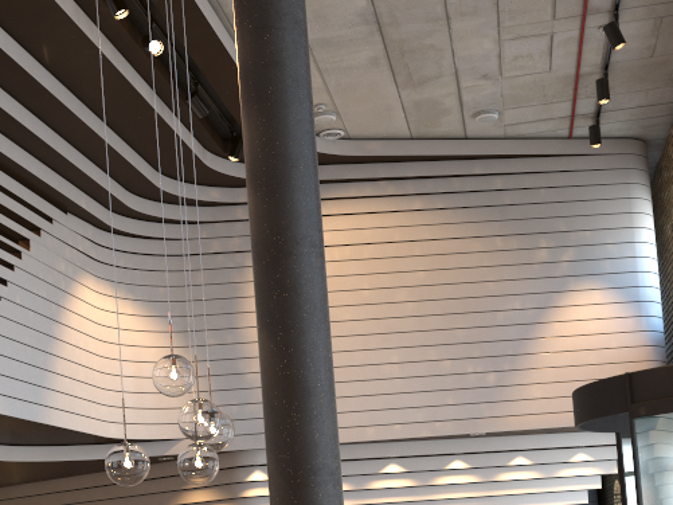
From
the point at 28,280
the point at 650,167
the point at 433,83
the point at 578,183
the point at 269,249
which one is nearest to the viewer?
the point at 269,249

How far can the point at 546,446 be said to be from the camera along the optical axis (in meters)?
14.8

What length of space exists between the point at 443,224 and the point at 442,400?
2100mm

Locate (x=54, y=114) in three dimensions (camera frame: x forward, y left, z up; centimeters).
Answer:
(1111, 256, 122)

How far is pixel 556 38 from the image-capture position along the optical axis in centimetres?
1187

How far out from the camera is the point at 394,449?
560 inches

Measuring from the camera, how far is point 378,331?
46.2 feet

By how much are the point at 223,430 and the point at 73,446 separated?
924cm

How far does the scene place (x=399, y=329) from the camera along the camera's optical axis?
46.2 ft

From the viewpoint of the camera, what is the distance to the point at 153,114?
38.8 ft

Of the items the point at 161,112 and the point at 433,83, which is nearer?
the point at 161,112

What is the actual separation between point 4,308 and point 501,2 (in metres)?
5.17

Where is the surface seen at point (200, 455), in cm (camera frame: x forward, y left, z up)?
(456, 53, -78)

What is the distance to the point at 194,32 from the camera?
10602mm

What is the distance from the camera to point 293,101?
6214mm

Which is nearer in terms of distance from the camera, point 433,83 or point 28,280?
point 28,280

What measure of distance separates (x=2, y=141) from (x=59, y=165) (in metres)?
1.05

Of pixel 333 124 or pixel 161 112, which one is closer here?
pixel 161 112

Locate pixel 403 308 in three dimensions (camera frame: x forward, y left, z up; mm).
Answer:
(14157, -795, -660)

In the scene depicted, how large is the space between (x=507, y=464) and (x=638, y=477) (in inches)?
197

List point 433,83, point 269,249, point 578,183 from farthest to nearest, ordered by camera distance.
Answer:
point 578,183, point 433,83, point 269,249

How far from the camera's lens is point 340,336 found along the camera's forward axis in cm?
1407

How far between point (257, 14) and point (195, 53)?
4.80m
